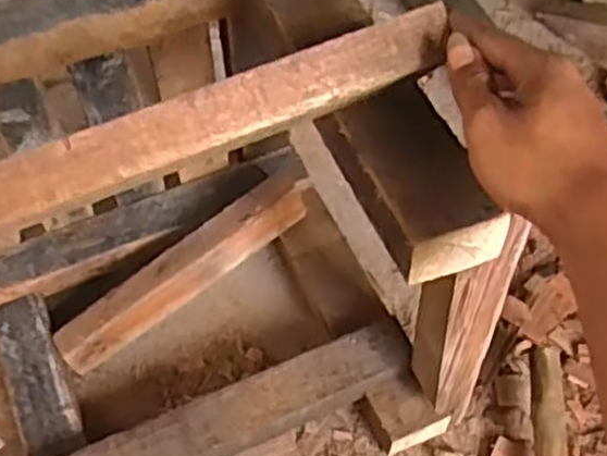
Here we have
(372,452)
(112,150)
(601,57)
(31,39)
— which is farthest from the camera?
(601,57)

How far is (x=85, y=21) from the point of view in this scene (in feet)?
1.988

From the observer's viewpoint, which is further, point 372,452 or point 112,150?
point 372,452

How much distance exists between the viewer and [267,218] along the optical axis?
820 millimetres

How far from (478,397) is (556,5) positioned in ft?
1.893

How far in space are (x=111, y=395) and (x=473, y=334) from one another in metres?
0.407

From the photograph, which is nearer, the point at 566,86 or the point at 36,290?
the point at 566,86

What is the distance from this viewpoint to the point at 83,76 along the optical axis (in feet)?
2.329

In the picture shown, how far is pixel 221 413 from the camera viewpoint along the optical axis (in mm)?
719

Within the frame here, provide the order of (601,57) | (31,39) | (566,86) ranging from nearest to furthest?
(566,86) → (31,39) → (601,57)

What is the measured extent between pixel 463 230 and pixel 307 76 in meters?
0.122

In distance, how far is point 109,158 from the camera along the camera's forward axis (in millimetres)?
422

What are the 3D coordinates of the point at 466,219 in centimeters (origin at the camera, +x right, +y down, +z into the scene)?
(9.1, -0.4, 45.0)

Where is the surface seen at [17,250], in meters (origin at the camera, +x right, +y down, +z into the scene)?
(-0.303, 0.024, 0.834)

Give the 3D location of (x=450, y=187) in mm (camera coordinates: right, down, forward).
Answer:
(85, -23, 465)

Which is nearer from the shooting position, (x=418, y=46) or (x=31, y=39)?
(x=418, y=46)

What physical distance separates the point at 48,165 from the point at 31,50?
22.6 cm

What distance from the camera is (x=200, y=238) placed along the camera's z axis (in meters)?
0.808

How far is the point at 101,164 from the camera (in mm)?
422

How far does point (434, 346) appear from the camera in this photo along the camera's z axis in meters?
0.634

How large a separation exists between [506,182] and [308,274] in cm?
46.8

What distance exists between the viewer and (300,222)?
86.2cm

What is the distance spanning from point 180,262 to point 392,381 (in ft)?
0.796
